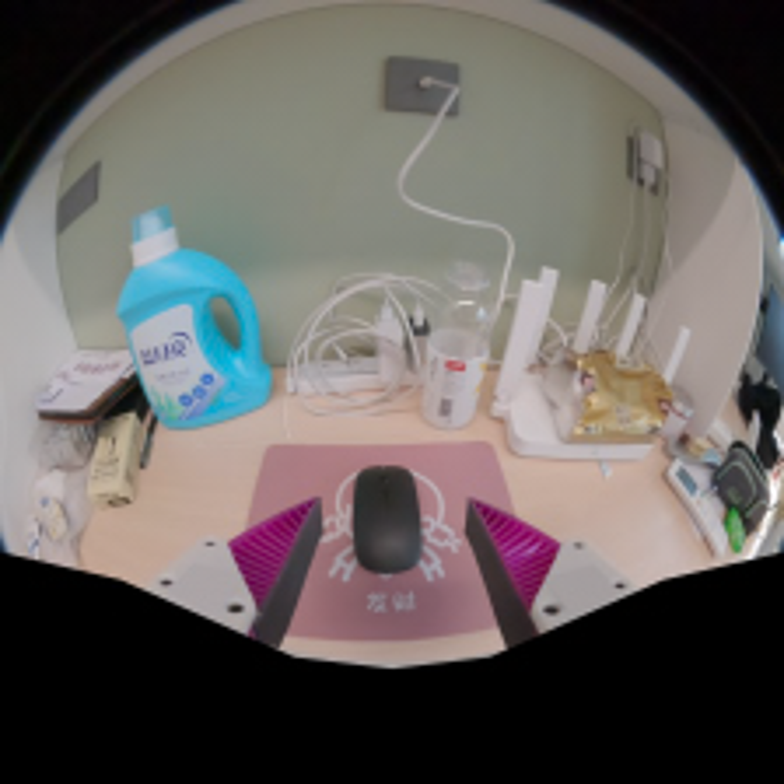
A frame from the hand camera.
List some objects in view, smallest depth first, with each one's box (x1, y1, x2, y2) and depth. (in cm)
pink mouse pad: [248, 441, 514, 640]; 20.7 cm
black computer mouse: [354, 466, 424, 574]; 23.3 cm
gold foil packet: [570, 350, 672, 444]; 27.3 cm
clear plastic bottle: [424, 262, 490, 430]; 28.7 cm
blue detergent bottle: [116, 206, 273, 430]; 29.9 cm
white cable: [332, 273, 448, 308]; 37.9 cm
white cable: [287, 273, 430, 416]; 40.9 cm

